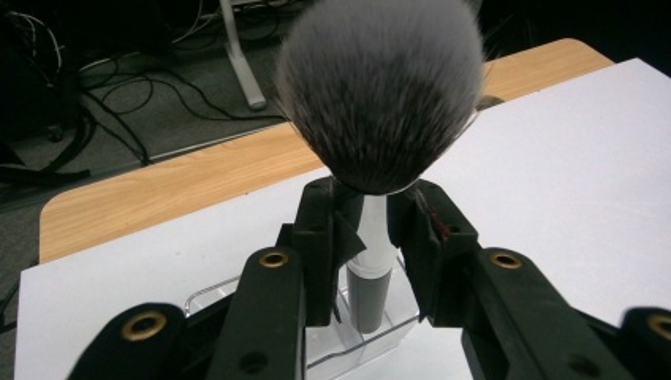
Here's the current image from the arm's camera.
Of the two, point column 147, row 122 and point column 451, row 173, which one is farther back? point column 147, row 122
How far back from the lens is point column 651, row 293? 30 centimeters
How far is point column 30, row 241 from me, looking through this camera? 109 centimeters
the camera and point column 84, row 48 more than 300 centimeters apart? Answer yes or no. no
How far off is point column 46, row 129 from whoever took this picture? 129 centimeters
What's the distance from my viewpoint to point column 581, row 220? 35 centimeters
